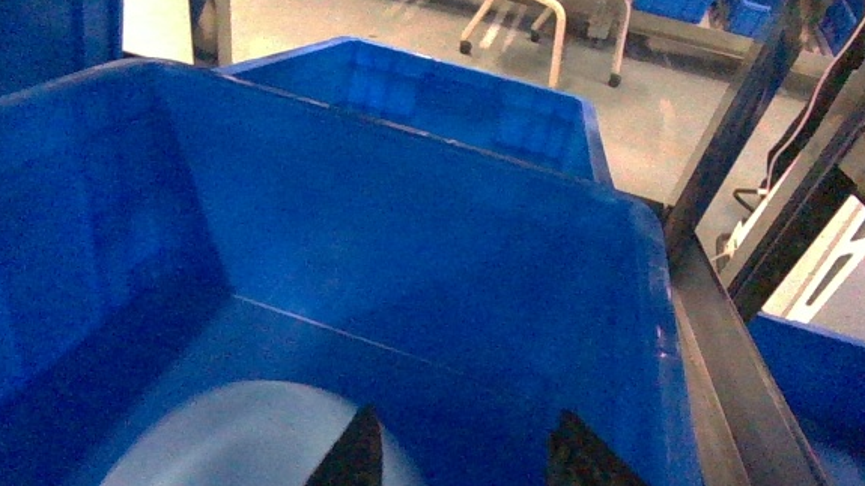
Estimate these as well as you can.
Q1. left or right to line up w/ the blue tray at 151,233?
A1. left

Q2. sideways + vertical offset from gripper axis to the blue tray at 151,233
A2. left: 7.6in and down: 4.2in

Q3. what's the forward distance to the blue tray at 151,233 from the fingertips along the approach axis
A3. 11.9in

